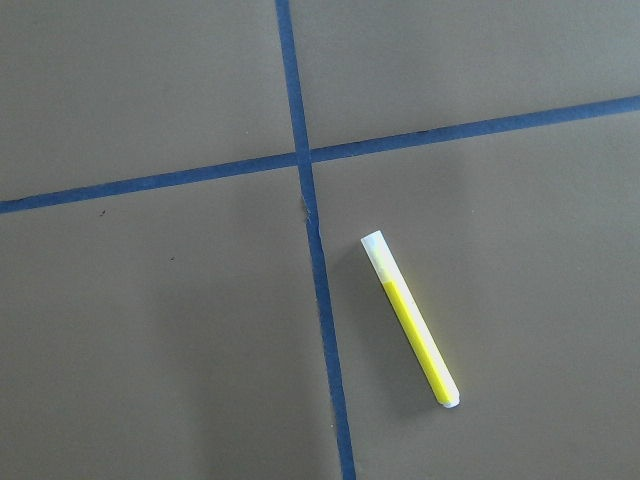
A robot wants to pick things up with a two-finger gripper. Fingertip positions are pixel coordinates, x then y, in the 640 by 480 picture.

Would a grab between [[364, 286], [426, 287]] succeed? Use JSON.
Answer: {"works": true}

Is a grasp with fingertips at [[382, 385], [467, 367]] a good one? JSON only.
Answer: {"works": false, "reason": "slips"}

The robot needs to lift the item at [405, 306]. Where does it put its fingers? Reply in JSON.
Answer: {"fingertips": [[376, 338], [450, 313]]}

